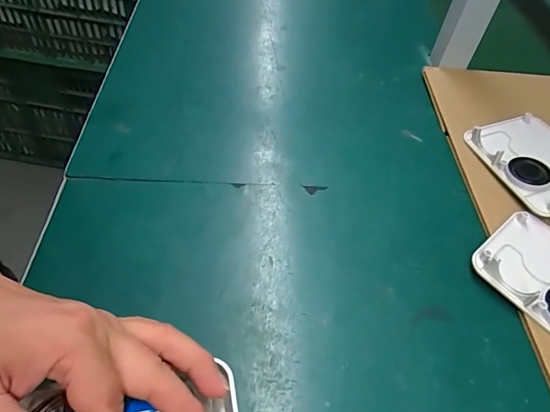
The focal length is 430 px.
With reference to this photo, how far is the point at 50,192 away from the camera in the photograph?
136.0 cm

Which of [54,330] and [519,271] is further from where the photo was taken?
[519,271]

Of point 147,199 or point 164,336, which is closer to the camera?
point 164,336

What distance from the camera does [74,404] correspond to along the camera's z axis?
20.4 cm

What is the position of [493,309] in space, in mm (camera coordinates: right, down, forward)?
(175, 83, 339)

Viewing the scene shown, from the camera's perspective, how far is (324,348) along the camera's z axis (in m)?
0.32

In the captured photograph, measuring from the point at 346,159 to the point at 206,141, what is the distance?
0.481ft

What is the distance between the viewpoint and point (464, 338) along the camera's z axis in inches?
12.74

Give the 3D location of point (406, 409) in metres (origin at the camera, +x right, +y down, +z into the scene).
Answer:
(0.089, 0.138, 0.291)

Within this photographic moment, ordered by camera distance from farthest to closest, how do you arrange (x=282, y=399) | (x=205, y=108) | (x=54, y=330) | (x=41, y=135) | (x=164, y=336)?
(x=41, y=135) > (x=205, y=108) > (x=282, y=399) > (x=164, y=336) > (x=54, y=330)

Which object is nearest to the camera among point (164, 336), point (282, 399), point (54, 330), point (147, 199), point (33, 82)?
point (54, 330)

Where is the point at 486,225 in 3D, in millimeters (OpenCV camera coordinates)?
(190, 18, 381)

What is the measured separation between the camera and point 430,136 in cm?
46.7

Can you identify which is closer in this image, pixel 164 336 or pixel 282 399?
pixel 164 336

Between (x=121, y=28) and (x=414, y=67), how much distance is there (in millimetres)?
697

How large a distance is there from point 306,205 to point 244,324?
0.426ft

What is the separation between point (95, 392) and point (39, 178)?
132.6 cm

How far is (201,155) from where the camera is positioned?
432 millimetres

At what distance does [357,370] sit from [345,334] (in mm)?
27

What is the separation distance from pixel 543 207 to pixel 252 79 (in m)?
0.34

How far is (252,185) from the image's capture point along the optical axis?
409 millimetres

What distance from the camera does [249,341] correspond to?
0.31 metres

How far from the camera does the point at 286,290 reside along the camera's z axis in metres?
0.34
